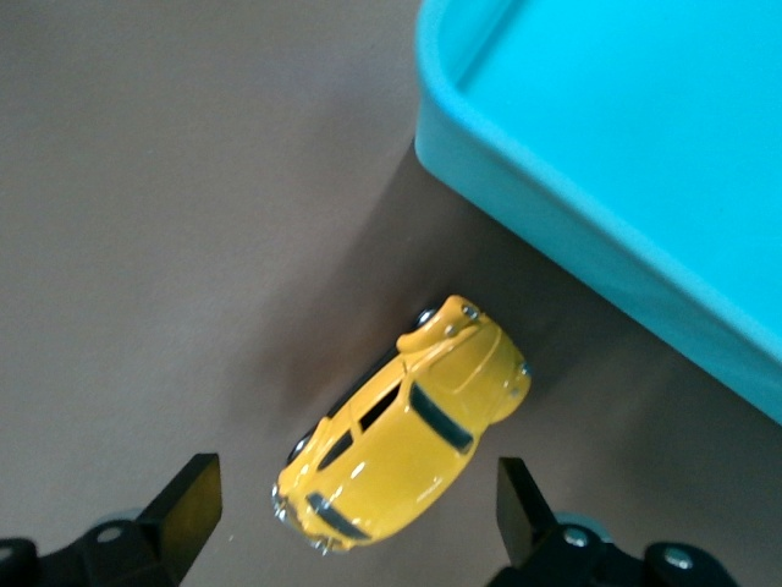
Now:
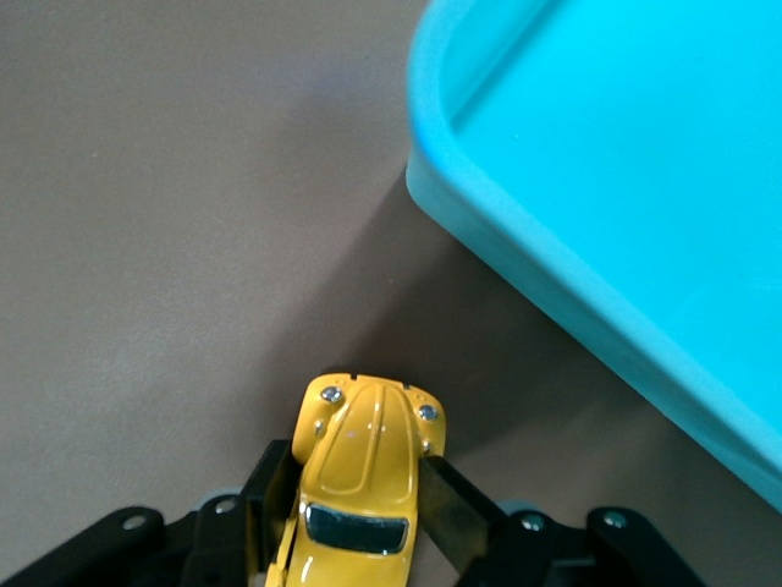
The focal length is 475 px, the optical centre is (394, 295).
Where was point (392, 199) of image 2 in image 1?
[405, 168]
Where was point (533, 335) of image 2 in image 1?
[538, 278]
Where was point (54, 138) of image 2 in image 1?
[115, 140]
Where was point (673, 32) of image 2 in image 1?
out of view
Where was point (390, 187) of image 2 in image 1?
[402, 157]
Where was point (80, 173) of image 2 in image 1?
[138, 167]
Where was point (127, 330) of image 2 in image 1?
[187, 300]
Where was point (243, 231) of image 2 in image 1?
[279, 206]
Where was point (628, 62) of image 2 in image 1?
[603, 29]
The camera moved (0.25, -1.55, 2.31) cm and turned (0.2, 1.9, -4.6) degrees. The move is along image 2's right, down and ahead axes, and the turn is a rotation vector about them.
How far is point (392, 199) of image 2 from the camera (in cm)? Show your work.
Same point in image 1: (405, 168)
Lens distortion: small
Corrected for the turn = (405, 168) rotated by (-0.2, -1.9, 4.6) degrees = (399, 171)
Disparity in y = 171 - 199 = -28 px
Pixels from centre = 171 - 295 = -124 px
Depth = (focal length × move down - pixels from centre × move ahead) / disparity = (475 × (-1.55) - (-124) × 2.31) / (-28) = (-736.25 - (-286.44)) / (-28) = -449.81 / (-28) = 16.1 cm
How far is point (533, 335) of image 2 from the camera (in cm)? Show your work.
Same point in image 1: (538, 278)
Lens distortion: small
Corrected for the turn = (538, 278) rotated by (-0.2, -1.9, 4.6) degrees = (522, 291)
Disparity in y = 291 - 335 = -44 px
Pixels from centre = 291 - 295 = -4 px
Depth = (focal length × move down - pixels from centre × move ahead) / disparity = (475 × (-1.55) - (-4) × 2.31) / (-44) = (-736.25 - (-9.24)) / (-44) = -727.01 / (-44) = 16.5 cm
